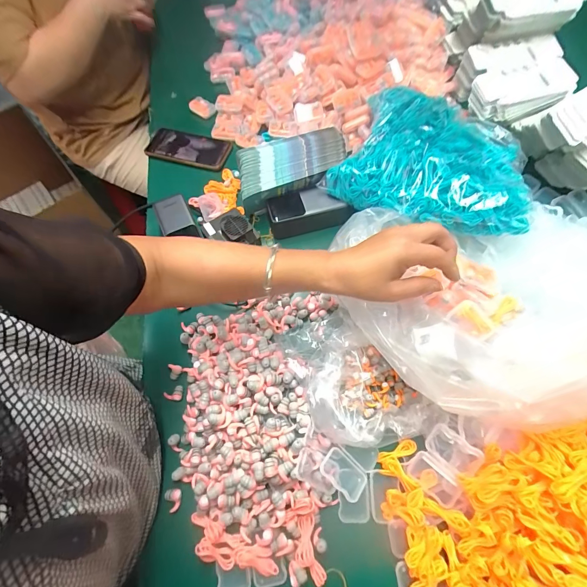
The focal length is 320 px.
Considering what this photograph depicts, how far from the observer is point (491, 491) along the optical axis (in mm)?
336

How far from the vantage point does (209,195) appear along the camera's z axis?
55.1 cm

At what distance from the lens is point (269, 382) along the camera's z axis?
412 millimetres

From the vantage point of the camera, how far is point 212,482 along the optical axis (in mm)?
385

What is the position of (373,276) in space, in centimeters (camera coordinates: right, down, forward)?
(7.5, -1.6, 30.4)

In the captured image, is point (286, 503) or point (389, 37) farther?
point (389, 37)

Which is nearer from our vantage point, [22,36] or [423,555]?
[423,555]

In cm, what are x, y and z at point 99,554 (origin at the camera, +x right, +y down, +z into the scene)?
(-16.2, 21.9, 27.1)

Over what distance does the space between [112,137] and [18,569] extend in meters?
0.947

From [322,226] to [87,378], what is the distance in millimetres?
402

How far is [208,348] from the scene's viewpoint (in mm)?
445

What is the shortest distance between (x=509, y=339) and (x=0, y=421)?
46.8 centimetres

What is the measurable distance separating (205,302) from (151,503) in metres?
0.245

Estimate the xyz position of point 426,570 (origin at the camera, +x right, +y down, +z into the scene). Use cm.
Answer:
(13.8, 28.9, 33.8)

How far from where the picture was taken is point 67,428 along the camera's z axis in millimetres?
235

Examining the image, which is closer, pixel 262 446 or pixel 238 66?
pixel 262 446

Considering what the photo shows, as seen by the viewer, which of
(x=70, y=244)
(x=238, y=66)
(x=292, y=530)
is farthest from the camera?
(x=238, y=66)

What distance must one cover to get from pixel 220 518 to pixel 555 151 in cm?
75.6

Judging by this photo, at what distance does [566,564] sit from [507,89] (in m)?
0.682

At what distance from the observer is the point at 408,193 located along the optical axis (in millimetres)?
475

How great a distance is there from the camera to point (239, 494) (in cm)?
37.2

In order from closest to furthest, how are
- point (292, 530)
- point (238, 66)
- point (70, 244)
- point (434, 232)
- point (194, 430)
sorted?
1. point (70, 244)
2. point (434, 232)
3. point (292, 530)
4. point (194, 430)
5. point (238, 66)

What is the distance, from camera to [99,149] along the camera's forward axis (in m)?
0.887
